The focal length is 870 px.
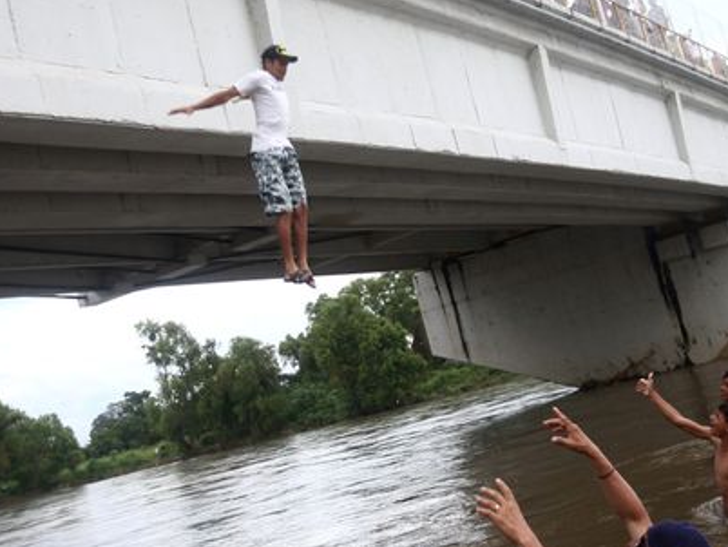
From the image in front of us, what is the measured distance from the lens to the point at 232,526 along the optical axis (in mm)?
12966

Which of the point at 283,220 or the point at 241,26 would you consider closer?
the point at 283,220

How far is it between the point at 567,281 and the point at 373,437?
7.88 meters

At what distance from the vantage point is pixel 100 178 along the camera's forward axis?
8.70 meters

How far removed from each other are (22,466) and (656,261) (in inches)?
2260

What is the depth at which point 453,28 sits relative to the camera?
40.4 feet

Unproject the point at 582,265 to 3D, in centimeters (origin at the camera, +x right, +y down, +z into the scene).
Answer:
(615, -23, 2409)

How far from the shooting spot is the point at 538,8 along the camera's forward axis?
44.7ft

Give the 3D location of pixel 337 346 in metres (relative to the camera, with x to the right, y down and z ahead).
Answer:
(-1.54, 4.41, 52.18)

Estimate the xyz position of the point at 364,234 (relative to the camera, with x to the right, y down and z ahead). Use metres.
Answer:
(0.03, -0.85, 18.78)

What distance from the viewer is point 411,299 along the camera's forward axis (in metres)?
61.6

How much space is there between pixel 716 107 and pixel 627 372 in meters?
7.54

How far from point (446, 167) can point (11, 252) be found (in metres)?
5.96

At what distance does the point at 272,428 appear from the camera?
57.9 metres

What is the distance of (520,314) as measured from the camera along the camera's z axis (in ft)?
81.3

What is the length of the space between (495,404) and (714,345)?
8.26 meters

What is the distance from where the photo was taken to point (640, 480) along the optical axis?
8124 millimetres

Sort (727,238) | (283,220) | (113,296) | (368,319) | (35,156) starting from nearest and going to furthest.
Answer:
(283,220) → (35,156) → (113,296) → (727,238) → (368,319)

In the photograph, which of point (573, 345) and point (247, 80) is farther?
point (573, 345)

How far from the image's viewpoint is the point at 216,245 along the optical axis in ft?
47.5

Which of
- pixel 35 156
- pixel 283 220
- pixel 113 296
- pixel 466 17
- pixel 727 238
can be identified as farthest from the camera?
pixel 727 238

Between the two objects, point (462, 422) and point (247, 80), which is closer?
point (247, 80)

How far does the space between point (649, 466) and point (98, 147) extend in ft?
20.6
